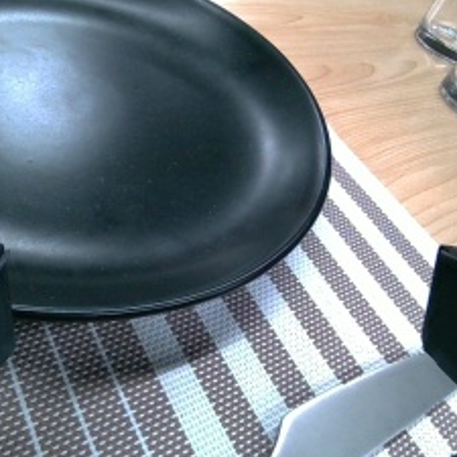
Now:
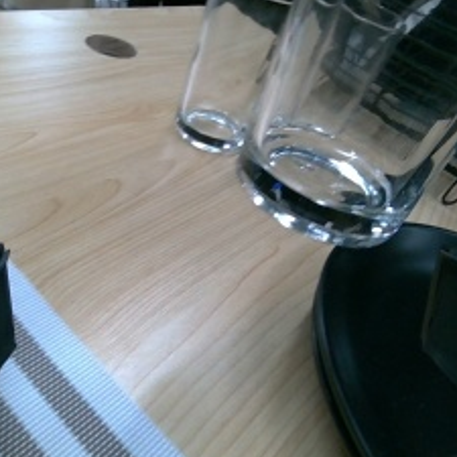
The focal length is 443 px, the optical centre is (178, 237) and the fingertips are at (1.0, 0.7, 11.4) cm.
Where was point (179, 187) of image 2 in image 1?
[422, 83]
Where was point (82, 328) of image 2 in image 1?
[359, 152]
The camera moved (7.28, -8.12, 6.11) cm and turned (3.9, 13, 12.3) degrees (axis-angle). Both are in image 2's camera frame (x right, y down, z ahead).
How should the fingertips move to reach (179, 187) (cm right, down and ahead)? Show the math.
Same point in image 1: (422, 83)
Lens distortion: small
Corrected for the turn = (422, 83) rotated by (-3.9, -13, -12.3) degrees = (270, 94)
Shift in y = 94 - 187 = -93 px
Pixels from centre = 94 - 237 = -143 px
Depth = (focal length * move down - pixels from centre * move ahead) / shift = (443 * (-8.12) - (-143) * 6.11) / (-93) = (-3597.16 - (-873.73)) / (-93) = -2723.43 / (-93) = 29.3 cm
Right of the camera = (x - centre x) * depth / focal length = (179 - 178) * 29.3 / 443 = 0.1 cm
Down from the camera = (y - centre y) * depth / focal length = (187 - 237) * 29.3 / 443 = -3.3 cm
From the fingertips = (right, down, depth) - fingertips = (0.1, -3.3, 29.3) - (1.0, 0.7, 11.4) = (-0.9, -4.0, 17.9) cm
Between the fingers? no
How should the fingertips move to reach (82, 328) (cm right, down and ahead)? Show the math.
Same point in image 1: (359, 152)
Lens distortion: small
Corrected for the turn = (359, 152) rotated by (-3.9, -13, -12.3) degrees = (232, 163)
Shift in y = 163 - 328 = -165 px
Pixels from centre = 163 - 237 = -74 px
Depth = (focal length * move down - pixels from centre * move ahead) / shift = (443 * (-8.12) - (-74) * 6.11) / (-165) = (-3597.16 - (-452.14)) / (-165) = -3145.02 / (-165) = 19.1 cm
Right of the camera = (x - centre x) * depth / focal length = (82 - 178) * 19.1 / 443 = -4.1 cm
Down from the camera = (y - centre y) * depth / focal length = (328 - 237) * 19.1 / 443 = 3.9 cm
From the fingertips = (right, down, depth) - fingertips = (-4.1, 3.9, 19.1) - (1.0, 0.7, 11.4) = (-5.1, 3.2, 7.7) cm
Between the fingers? no
